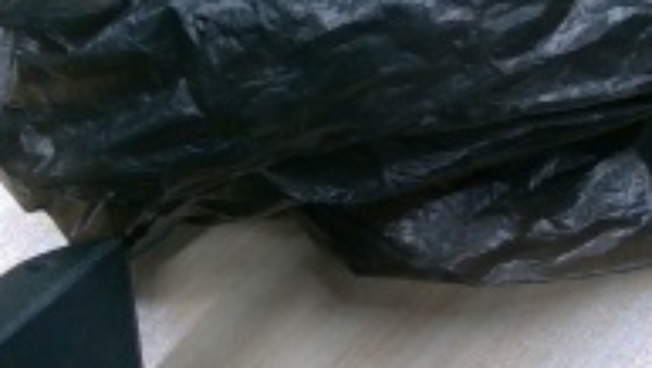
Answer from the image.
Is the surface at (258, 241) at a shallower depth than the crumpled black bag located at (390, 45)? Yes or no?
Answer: No
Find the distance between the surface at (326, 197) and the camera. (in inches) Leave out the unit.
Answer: 3.0
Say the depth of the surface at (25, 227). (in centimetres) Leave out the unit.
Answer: 11.6
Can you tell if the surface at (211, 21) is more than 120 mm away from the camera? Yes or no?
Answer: No
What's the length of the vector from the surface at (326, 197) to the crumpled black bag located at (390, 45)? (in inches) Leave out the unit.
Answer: 0.7
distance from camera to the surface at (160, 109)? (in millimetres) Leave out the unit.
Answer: 74
